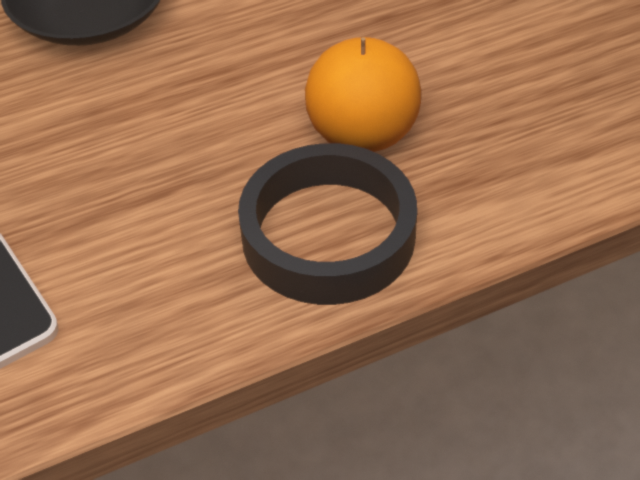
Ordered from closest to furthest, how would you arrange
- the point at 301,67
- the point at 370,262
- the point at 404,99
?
1. the point at 370,262
2. the point at 404,99
3. the point at 301,67

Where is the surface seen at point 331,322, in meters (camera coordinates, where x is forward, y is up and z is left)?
(0.537, -0.042, -0.006)

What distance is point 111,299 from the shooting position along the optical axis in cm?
55.1

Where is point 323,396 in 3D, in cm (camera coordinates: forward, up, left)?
(155.9, -23.1, -0.5)

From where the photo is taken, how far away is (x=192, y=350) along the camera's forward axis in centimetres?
52.9

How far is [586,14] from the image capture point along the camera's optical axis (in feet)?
2.273

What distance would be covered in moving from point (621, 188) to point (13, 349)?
339mm

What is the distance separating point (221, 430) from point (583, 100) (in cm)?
100.5

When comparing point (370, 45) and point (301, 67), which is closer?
point (370, 45)

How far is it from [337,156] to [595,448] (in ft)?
3.420

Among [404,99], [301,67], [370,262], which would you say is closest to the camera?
[370,262]

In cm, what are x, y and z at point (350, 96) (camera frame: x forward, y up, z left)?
(57.1, 7.8, -1.7)

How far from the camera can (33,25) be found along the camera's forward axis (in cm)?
68.7

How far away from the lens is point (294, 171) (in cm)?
58.4

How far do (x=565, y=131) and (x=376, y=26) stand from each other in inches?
5.85

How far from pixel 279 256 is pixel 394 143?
0.110 meters

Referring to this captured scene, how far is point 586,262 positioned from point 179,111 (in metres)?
0.257

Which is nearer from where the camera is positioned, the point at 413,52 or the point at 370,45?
the point at 370,45

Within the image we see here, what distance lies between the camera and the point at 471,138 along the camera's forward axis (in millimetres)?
621

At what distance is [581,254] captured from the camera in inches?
22.48

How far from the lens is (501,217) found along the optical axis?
580mm

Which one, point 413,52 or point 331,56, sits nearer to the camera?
point 331,56

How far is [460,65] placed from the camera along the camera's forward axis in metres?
0.663
